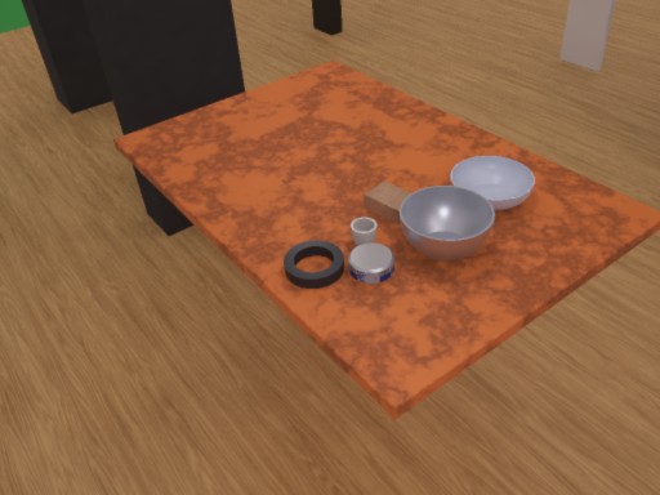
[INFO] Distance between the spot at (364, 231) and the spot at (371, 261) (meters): 0.111
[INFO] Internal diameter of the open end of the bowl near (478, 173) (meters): 0.166
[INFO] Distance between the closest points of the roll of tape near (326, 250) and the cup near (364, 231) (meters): 0.037
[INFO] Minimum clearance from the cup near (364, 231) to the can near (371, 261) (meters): 0.012
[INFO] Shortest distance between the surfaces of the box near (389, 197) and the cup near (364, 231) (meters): 0.067
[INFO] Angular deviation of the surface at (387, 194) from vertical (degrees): 90
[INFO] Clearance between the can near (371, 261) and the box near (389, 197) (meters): 0.107
